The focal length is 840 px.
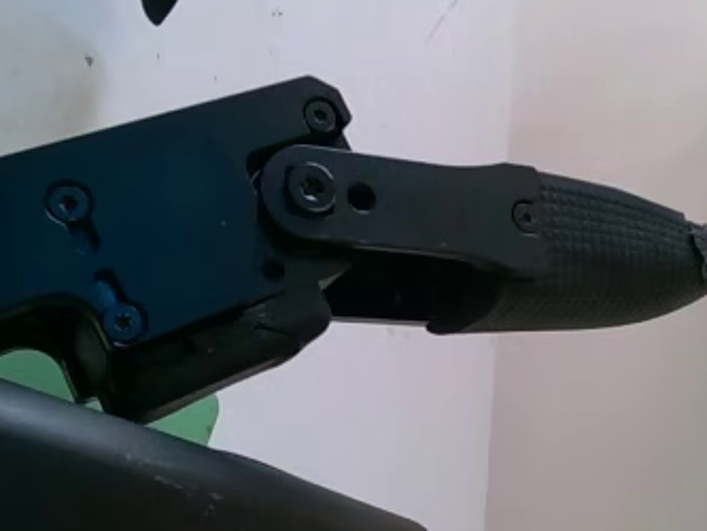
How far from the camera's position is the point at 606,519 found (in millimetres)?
631

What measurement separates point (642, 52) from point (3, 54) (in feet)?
2.57

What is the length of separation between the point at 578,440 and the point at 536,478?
0.154 ft

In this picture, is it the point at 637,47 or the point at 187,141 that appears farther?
the point at 637,47

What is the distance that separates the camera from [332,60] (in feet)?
1.37

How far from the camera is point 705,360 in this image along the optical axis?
68.6 centimetres

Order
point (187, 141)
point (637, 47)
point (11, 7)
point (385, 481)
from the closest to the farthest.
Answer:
1. point (187, 141)
2. point (11, 7)
3. point (385, 481)
4. point (637, 47)

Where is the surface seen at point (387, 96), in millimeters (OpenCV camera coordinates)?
(20, -96, 486)

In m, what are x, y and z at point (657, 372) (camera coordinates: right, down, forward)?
(0.252, 0.089, 0.683)

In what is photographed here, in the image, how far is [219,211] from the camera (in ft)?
0.29

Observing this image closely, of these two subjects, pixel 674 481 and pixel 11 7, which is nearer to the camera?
pixel 11 7

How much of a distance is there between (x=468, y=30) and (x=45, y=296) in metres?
0.62

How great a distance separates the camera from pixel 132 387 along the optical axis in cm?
8.5

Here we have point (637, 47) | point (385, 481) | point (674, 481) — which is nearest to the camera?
point (385, 481)

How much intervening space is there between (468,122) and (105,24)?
0.41 meters

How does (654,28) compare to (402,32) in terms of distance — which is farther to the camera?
(654,28)

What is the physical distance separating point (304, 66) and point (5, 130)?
0.19 meters

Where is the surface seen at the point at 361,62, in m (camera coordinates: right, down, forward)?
(0.005, -0.108, 0.455)

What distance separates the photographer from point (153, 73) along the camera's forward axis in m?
0.28

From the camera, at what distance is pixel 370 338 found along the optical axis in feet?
1.42

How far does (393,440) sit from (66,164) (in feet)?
1.25

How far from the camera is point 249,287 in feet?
0.29

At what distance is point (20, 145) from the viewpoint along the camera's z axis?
223mm
